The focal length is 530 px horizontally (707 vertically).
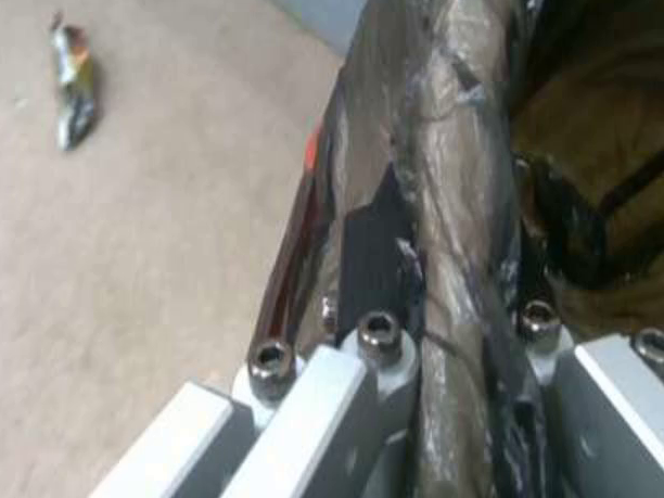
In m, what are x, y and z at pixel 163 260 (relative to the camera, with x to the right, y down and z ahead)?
(-0.189, 0.009, 0.613)

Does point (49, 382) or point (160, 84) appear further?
point (160, 84)

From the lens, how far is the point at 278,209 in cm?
61.7

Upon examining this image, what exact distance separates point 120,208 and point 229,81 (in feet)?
0.638

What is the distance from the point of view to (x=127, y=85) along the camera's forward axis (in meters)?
0.770

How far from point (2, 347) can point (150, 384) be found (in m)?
0.185

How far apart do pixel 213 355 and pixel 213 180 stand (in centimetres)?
18.2

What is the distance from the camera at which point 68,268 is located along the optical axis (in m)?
0.631

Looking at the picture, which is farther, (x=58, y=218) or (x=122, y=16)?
(x=122, y=16)

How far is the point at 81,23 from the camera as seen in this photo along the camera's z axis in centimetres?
86.2

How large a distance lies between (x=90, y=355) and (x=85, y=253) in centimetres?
11.0

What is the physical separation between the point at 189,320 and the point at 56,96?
0.405 m

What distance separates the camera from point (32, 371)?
576 mm

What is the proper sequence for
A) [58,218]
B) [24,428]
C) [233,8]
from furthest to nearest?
[233,8]
[58,218]
[24,428]

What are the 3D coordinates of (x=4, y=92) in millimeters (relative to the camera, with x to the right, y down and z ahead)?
(-492, -178, 809)

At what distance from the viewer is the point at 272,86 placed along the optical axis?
716mm

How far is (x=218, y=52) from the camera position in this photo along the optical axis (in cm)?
76.9

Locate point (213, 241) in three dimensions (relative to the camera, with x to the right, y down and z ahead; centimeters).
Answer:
(-13.3, -0.7, 61.3)

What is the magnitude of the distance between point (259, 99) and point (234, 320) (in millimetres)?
254

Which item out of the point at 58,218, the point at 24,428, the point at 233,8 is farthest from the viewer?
the point at 233,8

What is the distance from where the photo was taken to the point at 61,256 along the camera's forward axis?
64.2 centimetres

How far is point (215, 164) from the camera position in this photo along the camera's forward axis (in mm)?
667

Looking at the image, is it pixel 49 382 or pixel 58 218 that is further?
pixel 58 218
